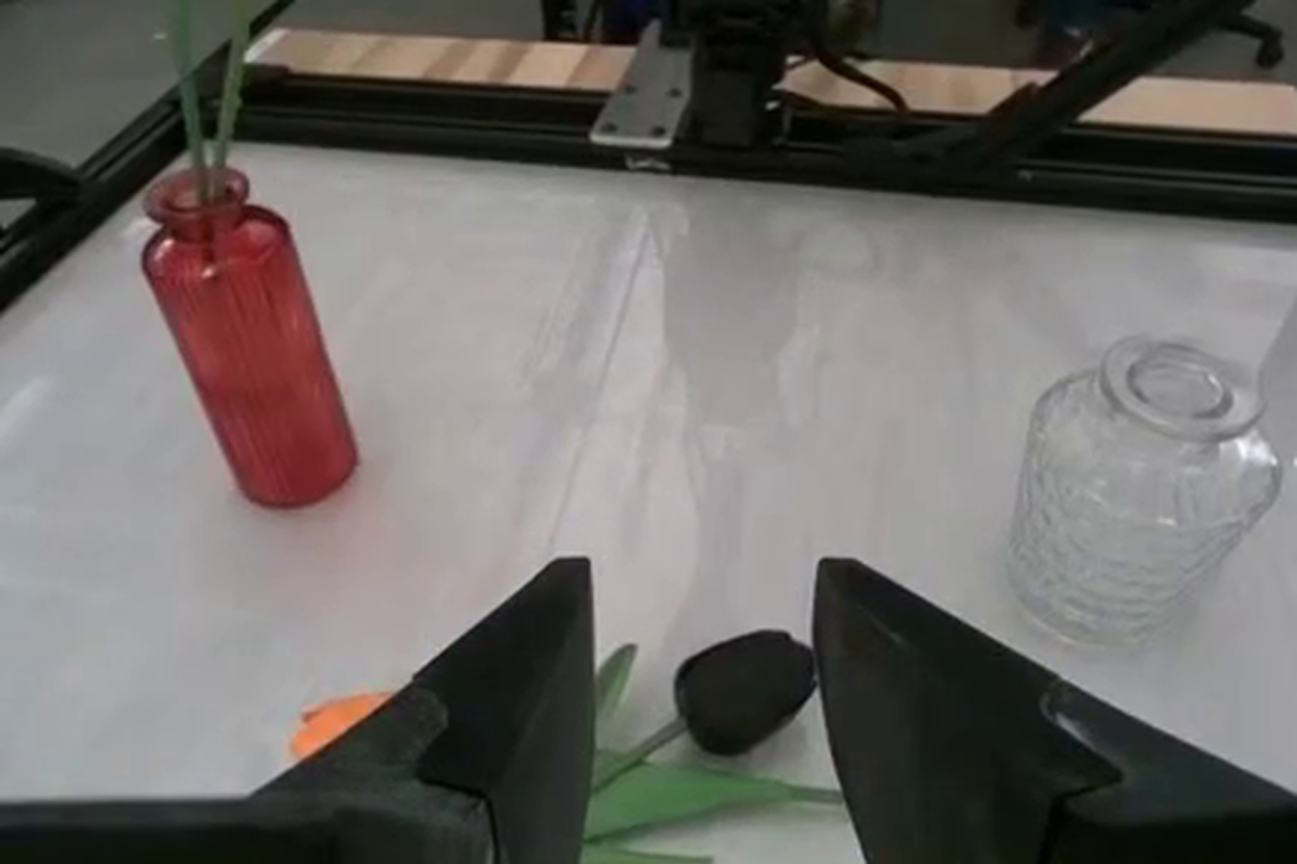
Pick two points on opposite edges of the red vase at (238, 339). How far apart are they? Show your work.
Real size ≈ 5.1 cm
Edge pixels: (183, 358), (315, 314)
Size in pixels = √((315 - 183)² + (358 - 314)²) = 139 px
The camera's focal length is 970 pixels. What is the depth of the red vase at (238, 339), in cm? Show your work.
Distance = focal length × real size / size in pixels = 970 × 5.1 / 139 = 35.6 cm
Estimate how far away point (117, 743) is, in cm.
32.4
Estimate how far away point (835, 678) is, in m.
0.096
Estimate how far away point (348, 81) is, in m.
0.672
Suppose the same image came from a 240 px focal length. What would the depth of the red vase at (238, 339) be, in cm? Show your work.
Distance = focal length × real size / size in pixels = 240 × 5.1 / 139 = 8.8 cm
